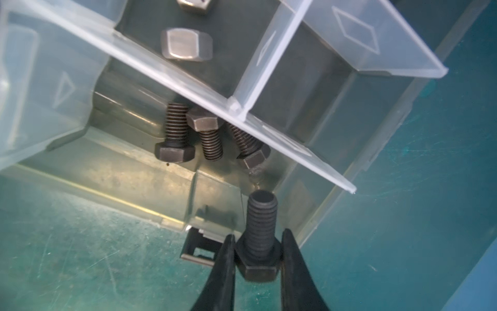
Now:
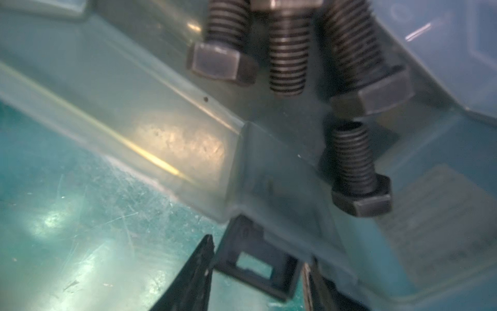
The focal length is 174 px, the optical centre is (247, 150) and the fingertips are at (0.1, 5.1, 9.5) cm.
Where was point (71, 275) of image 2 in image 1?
out of view
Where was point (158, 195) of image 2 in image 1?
[137, 232]
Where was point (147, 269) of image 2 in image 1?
[128, 300]
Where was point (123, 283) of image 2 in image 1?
out of view
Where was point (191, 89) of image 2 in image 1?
[157, 161]
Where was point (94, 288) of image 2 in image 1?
out of view
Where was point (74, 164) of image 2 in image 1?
[64, 223]
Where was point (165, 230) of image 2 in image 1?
[143, 260]
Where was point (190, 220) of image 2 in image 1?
[163, 245]
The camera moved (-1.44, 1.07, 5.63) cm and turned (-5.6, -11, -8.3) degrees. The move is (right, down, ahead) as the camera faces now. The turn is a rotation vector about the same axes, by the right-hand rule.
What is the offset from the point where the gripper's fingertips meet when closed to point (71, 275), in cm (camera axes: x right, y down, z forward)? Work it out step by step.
Same point in image 1: out of view, so can't triangulate
Depth ≈ 14.7 cm
Right of the camera ≈ -14.9 cm
Down from the camera ≈ 9.9 cm
From the fingertips = (right, down, depth) − fingertips = (-14.9, 9.9, 14.7) − (0.1, 5.1, 9.5) = (-15.0, 4.8, 5.2) cm
Is that point where the fingertips would close? no
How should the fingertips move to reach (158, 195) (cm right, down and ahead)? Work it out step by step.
Same point in image 1: (137, 232)
Lens distortion: small, but non-square pixels can throw off triangulation
Depth ≈ 10.2 cm
Right of the camera = (x − centre x) × depth ÷ focal length = (158 − 247) × 10.2 ÷ 174 = -5.2 cm
Down from the camera = (y − centre y) × depth ÷ focal length = (195 − 150) × 10.2 ÷ 174 = 2.6 cm
From the fingertips = (right, down, depth) − fingertips = (-5.2, 2.6, 10.2) − (0.1, 5.1, 9.5) = (-5.3, -2.5, 0.7) cm
Is that point where the fingertips would close? no
